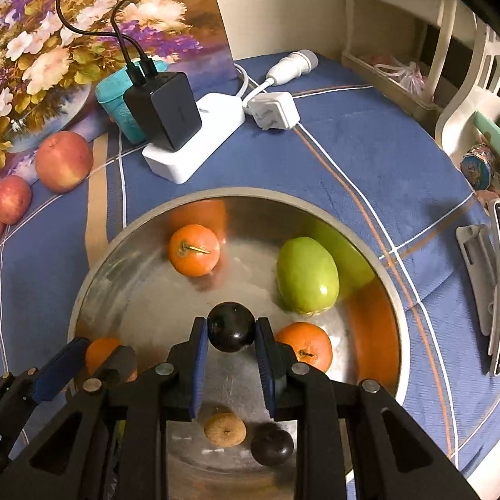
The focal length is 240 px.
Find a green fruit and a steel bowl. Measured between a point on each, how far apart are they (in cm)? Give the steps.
Green fruit: pixel (307, 276), depth ≈ 13.1 cm
Steel bowl: pixel (134, 299), depth ≈ 17.8 cm
Difference across the image ≈ 12.3 cm
Depth difference = 17.8 − 13.1 = 4.7 cm
Straight-line distance = √(difference across the image² + depth difference²) = √(12.3² + 4.7²) = 13.2 cm
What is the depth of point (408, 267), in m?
0.153
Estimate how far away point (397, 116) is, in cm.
21.3
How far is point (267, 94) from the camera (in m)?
0.190
